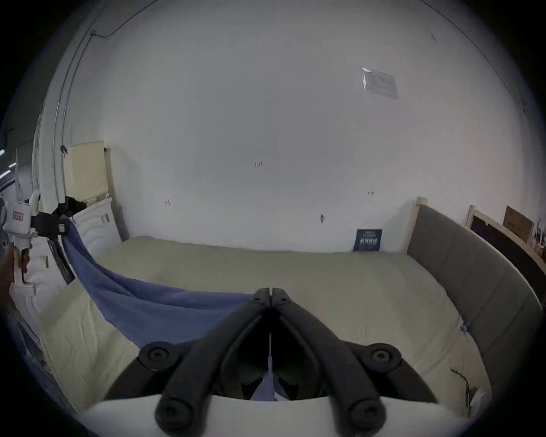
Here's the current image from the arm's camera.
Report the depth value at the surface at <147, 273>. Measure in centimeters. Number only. 63.1
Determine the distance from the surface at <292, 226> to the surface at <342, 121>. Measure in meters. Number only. 0.621
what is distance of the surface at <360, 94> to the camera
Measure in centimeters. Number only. 59.7
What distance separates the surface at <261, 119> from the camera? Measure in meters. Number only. 0.714
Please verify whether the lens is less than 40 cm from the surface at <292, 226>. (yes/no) no
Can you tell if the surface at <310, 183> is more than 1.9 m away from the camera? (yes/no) no
